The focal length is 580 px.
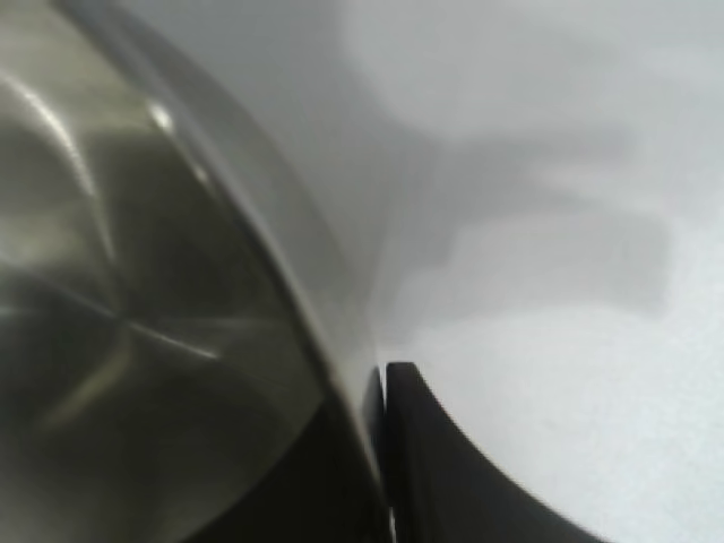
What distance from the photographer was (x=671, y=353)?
15.7 centimetres

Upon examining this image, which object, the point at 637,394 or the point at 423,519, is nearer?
the point at 423,519

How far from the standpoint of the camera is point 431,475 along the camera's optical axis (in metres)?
0.078

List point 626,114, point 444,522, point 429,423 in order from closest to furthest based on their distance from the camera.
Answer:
point 444,522
point 429,423
point 626,114

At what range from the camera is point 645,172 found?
147 mm

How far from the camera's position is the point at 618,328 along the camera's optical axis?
0.158 metres

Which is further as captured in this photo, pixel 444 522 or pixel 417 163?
pixel 417 163

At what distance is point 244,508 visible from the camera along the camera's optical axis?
0.230 ft

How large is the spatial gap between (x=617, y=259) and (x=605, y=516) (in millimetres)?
78

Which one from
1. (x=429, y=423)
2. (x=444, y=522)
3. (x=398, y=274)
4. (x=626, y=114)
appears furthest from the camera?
(x=398, y=274)

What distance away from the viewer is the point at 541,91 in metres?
0.148

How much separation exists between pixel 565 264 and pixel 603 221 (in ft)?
0.049

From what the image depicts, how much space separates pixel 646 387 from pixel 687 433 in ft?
0.057

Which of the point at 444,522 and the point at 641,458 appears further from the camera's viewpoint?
the point at 641,458

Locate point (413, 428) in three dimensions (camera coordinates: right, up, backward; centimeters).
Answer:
(0.7, -2.7, -9.1)

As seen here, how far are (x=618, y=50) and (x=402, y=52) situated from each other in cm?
5.3

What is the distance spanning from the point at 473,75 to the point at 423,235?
0.045 m

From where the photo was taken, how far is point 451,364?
0.562 feet

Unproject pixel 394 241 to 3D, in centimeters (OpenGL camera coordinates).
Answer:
(0.8, 0.5, -16.6)

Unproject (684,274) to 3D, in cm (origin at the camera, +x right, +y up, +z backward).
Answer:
(8.2, -0.4, -15.1)

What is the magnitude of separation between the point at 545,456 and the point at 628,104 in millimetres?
101

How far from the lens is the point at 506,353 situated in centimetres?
16.7

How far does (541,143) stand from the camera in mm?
151
